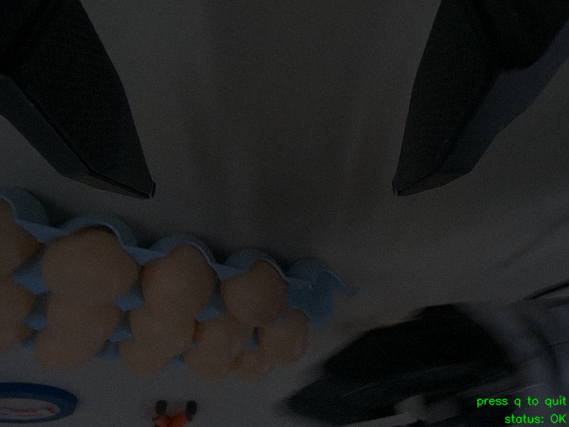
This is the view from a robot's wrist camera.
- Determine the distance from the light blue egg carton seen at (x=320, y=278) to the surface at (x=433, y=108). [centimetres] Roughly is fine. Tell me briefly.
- They're about 22 cm apart.
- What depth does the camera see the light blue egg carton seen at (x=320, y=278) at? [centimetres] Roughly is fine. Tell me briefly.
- Maybe 28 cm.
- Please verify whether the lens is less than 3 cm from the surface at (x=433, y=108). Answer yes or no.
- No.
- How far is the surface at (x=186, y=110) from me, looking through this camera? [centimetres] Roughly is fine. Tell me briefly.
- The depth is 17 cm.
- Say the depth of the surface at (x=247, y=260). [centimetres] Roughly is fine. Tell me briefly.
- Looks like 24 cm.
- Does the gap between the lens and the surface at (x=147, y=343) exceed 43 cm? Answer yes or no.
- No.
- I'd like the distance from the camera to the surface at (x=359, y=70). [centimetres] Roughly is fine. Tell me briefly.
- 16 cm.
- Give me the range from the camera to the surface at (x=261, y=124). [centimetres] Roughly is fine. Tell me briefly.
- Close to 18 cm.
